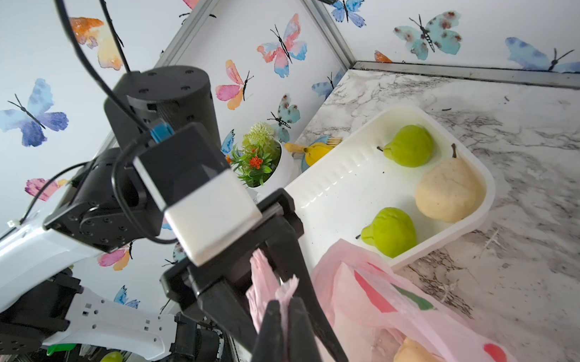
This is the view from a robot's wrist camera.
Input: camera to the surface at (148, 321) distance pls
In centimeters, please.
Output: Roughly 41.6cm.
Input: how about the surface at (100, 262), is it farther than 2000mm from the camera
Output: Nope.
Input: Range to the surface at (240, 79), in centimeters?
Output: Around 65.1cm.
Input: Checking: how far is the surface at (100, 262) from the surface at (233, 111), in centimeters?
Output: That's roughly 55.3cm.
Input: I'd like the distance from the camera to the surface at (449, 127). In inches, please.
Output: Maybe 17.6in.
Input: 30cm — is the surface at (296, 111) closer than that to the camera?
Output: Nope.
